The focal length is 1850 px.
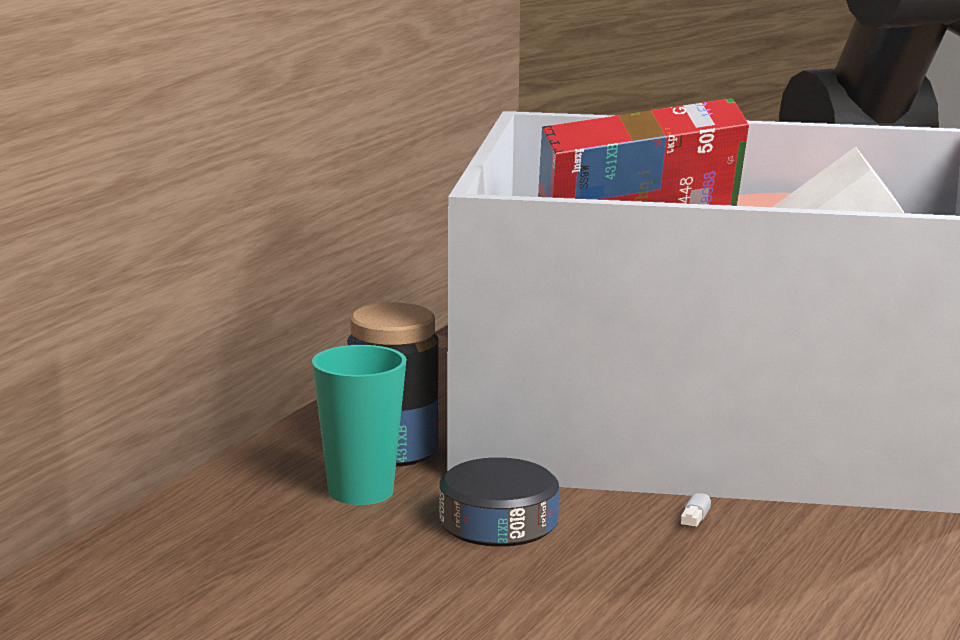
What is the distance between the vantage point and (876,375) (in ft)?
4.345

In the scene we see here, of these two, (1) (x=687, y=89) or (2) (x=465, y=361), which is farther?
(1) (x=687, y=89)

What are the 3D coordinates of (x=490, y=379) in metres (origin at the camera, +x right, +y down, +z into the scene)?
(0.008, 0.044, 1.368)

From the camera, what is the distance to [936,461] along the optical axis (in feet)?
4.389

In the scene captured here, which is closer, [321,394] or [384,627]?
[384,627]

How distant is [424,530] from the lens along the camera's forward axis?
131.1 cm

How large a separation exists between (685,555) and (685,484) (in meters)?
0.104

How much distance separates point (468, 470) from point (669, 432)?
154 mm

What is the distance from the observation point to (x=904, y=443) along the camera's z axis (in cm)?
133.7

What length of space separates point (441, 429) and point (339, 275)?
2.288 ft

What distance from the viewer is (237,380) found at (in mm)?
2009

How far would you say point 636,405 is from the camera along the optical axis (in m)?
1.358

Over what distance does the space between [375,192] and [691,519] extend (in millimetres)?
982

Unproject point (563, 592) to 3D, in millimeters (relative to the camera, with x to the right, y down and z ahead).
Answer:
(55, 180, 1222)

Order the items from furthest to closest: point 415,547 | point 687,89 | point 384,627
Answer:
point 687,89, point 415,547, point 384,627

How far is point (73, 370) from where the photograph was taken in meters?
1.758

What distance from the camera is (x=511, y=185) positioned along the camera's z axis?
1.610 metres

